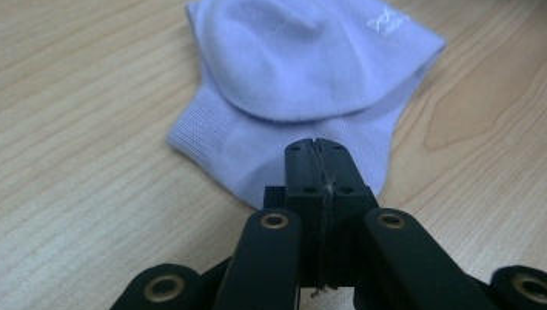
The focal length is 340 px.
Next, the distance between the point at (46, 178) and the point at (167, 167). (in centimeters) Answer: 3.8 cm.
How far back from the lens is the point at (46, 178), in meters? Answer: 0.110 m.
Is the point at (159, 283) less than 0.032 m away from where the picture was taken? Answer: No.
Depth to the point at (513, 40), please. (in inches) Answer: 6.3 in.
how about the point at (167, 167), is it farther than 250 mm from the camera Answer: No.
